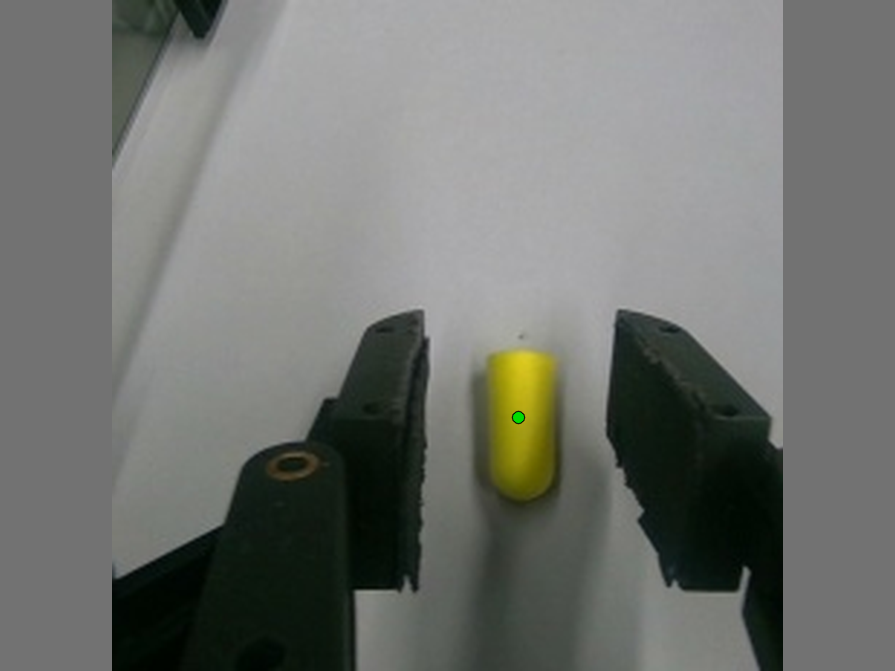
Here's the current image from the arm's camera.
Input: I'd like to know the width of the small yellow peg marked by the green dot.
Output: 1.2cm
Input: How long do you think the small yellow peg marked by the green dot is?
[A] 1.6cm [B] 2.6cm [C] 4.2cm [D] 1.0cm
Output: [B]
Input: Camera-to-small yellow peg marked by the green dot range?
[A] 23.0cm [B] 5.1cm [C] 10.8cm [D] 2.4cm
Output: [C]
